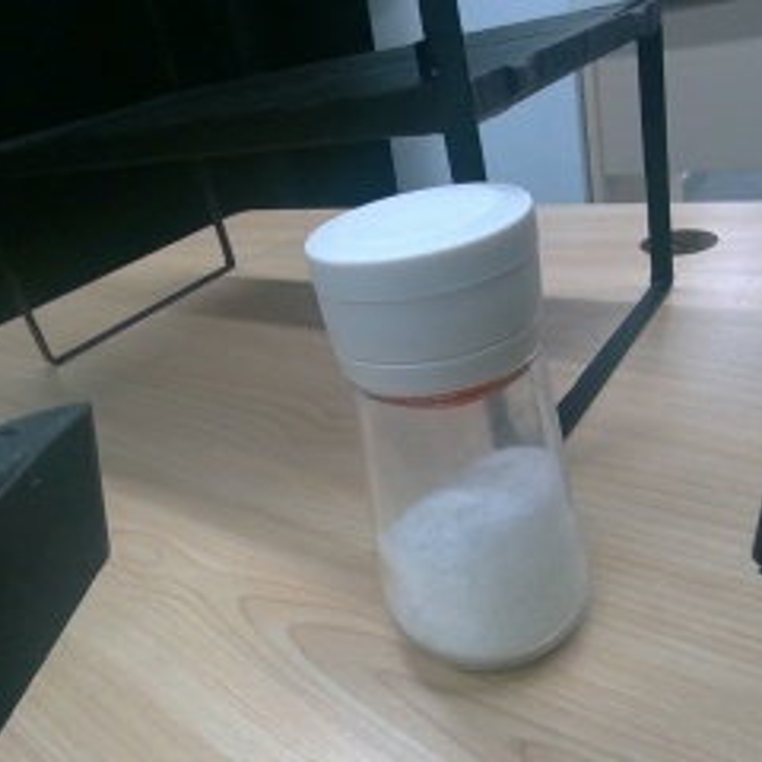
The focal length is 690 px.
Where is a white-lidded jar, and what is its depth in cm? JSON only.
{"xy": [420, 261], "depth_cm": 15.0}
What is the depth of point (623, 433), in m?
0.30
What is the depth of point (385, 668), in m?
0.22
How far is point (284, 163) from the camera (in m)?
1.67
